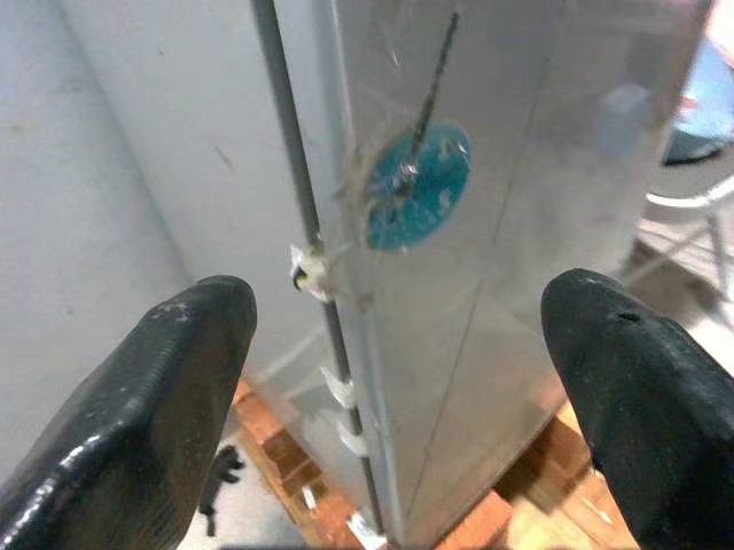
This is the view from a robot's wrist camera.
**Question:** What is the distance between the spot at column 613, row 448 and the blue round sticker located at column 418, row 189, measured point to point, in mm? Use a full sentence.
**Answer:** The 3D distance between the spot at column 613, row 448 and the blue round sticker located at column 418, row 189 comes to 188 millimeters.

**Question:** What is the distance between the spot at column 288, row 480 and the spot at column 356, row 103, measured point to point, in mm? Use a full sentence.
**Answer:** The 3D distance between the spot at column 288, row 480 and the spot at column 356, row 103 comes to 756 millimeters.

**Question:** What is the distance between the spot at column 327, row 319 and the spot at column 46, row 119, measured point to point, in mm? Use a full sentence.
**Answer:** The 3D distance between the spot at column 327, row 319 and the spot at column 46, row 119 comes to 484 millimeters.

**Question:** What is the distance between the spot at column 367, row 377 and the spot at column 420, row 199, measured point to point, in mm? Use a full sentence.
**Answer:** The 3D distance between the spot at column 367, row 377 and the spot at column 420, row 199 comes to 132 millimeters.

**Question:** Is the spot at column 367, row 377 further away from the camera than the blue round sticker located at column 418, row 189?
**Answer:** Yes

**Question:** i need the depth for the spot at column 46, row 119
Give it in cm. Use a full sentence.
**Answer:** From where the picture was taken, the spot at column 46, row 119 is about 54.8 centimeters away.

